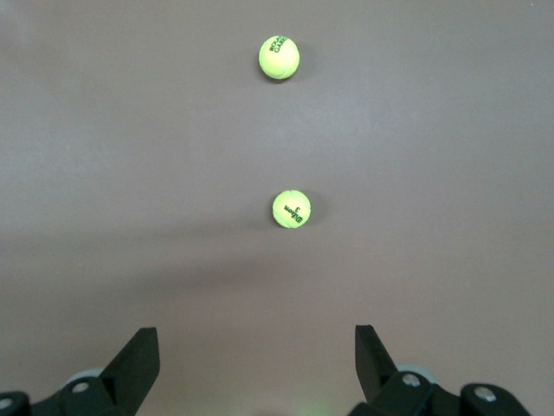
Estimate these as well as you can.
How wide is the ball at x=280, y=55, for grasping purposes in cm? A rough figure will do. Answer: Measured across, the ball at x=280, y=55 comes to 7 centimeters.
